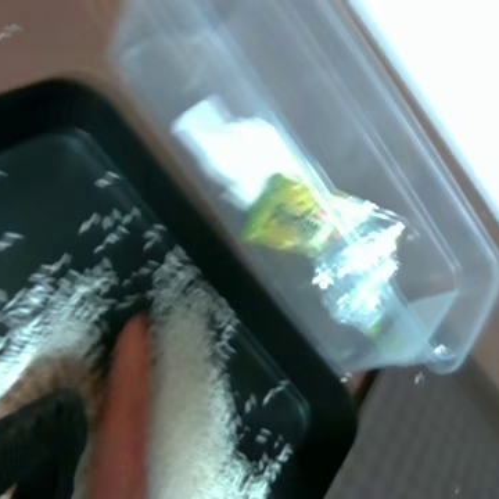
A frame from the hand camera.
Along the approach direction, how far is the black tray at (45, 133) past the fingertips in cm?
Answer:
19.5 centimeters.
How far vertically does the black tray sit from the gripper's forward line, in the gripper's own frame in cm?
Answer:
Up 1.8 centimeters.
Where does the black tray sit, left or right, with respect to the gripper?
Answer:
Left.
